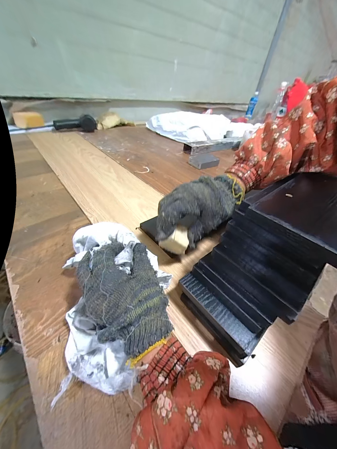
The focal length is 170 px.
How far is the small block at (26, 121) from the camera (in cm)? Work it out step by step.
Opposite edges: (13, 120), (44, 120)
Real span ~ 14.7 cm
Apparent span = 44 - 13 = 31 px
Depth = focal length * real span / apparent span = 170 * 14.7 / 31 = 80.6 cm
